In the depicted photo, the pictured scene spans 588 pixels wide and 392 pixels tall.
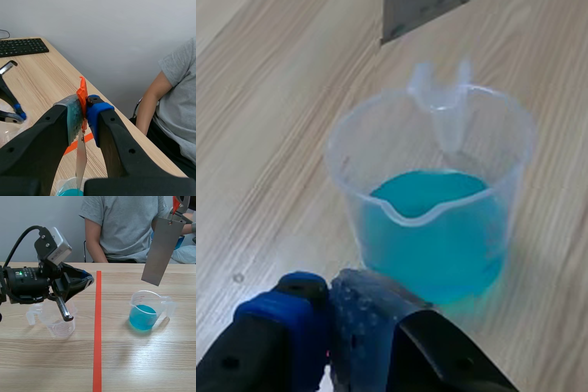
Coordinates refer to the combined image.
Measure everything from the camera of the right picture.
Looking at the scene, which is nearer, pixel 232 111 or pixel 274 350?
pixel 274 350

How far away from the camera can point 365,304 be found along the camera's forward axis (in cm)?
10.3

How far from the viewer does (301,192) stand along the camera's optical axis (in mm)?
398

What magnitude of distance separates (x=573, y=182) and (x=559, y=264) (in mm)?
62

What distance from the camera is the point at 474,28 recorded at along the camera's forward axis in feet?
1.66

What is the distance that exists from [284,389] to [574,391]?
22.8cm

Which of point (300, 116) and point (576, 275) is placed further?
point (300, 116)

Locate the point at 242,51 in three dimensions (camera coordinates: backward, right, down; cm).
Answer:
(-51.7, -12.6, -12.2)

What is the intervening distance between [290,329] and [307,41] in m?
0.45

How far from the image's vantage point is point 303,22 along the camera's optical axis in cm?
53.9

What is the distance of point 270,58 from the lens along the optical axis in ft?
1.67

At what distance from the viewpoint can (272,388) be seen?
90 millimetres

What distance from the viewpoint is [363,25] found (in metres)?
0.53

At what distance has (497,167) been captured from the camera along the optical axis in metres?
0.32

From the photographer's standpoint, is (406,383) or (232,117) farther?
(232,117)

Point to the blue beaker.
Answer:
(433, 198)

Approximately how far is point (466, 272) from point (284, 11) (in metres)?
0.34

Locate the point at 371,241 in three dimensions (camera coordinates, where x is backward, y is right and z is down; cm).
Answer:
(-29.8, -1.1, 2.2)
